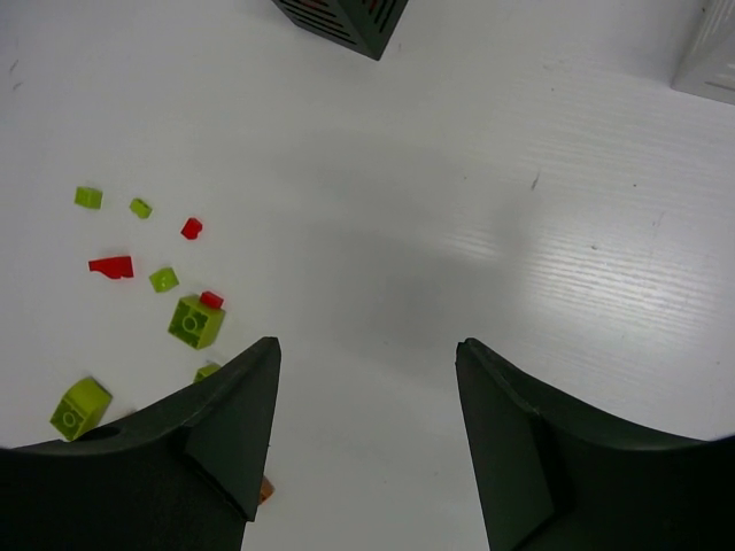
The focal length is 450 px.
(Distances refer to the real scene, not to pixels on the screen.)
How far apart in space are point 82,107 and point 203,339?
0.24 m

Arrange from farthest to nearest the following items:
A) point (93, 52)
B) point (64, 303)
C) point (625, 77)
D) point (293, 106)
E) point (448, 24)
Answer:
point (64, 303), point (93, 52), point (293, 106), point (448, 24), point (625, 77)

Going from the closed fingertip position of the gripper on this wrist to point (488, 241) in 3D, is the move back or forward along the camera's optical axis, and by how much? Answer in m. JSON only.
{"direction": "forward", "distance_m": 0.163}

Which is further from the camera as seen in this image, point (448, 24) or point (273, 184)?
point (273, 184)

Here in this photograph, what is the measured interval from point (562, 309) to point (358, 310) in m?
0.14

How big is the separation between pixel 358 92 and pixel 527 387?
284mm

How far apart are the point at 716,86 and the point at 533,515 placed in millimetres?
284

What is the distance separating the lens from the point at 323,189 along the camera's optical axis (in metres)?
0.34

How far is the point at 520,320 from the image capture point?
311mm

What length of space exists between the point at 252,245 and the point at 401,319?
0.13 metres

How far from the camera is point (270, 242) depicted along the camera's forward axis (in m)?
0.36

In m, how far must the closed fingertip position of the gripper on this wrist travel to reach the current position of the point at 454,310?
0.18

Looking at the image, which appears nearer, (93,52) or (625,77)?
(625,77)

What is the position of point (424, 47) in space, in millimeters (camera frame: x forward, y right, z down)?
(313, 34, -163)

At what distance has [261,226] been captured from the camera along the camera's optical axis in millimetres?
358

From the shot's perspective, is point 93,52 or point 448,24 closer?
point 448,24

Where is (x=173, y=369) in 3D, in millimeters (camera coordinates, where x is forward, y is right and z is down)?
(392, -176, 77)

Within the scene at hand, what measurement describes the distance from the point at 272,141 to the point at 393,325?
169 mm

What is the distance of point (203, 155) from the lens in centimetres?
36.6

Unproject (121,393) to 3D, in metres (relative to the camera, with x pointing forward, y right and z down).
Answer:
(0.410, -0.233, 0.103)

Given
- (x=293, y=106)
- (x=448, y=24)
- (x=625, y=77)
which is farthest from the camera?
(x=293, y=106)

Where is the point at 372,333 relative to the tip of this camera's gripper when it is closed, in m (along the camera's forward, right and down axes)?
(0.192, 0.000, 0.018)

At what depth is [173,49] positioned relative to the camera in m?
0.37

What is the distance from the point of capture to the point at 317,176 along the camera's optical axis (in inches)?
13.44

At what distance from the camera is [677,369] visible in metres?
0.29

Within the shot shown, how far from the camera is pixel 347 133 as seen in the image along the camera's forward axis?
333 mm

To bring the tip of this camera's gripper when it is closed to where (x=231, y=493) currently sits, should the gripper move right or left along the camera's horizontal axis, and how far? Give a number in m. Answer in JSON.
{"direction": "left", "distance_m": 0.028}
